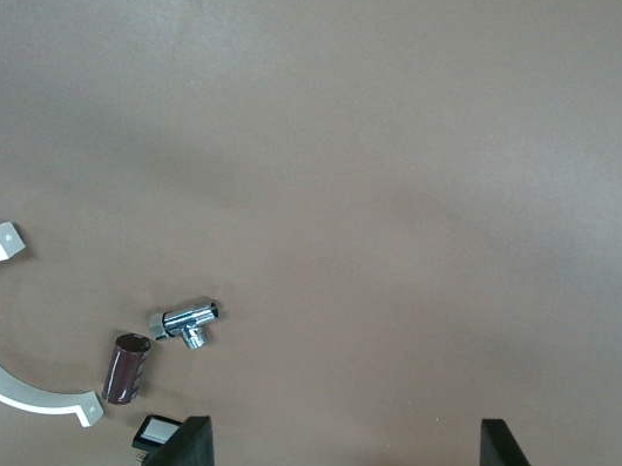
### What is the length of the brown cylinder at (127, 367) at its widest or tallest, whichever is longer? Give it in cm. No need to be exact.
Best guess, 7 centimeters.

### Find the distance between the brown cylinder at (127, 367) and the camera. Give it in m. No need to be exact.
It's 0.41 meters away.

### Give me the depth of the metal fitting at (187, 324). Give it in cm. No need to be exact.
I'd say 41 centimeters.

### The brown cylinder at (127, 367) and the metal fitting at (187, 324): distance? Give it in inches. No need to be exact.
Best guess: 3 inches.

